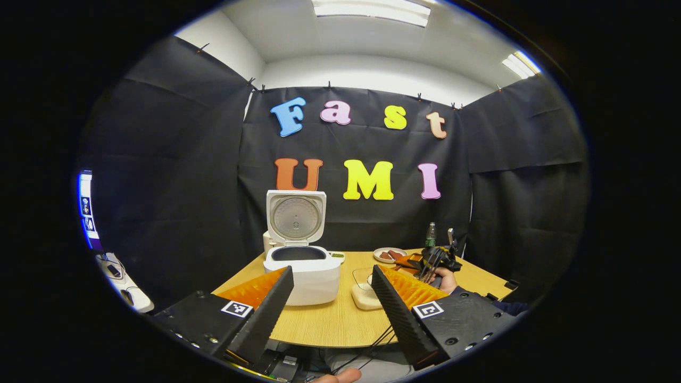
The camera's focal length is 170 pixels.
Estimate the distance that separates the spot at pixel (318, 209) and the spot at pixel (312, 128).
Options: 386 mm | 211 mm | 709 mm | 115 mm
709 mm
Measure how much further back the spot at pixel (404, 126) is relative to the spot at pixel (318, 209).
Options: 913 mm | 2008 mm | 415 mm
415 mm
Which has the larger distance to the camera, the spot at pixel (376, 304) or the spot at pixel (263, 117)?
Options: the spot at pixel (376, 304) | the spot at pixel (263, 117)
the spot at pixel (263, 117)
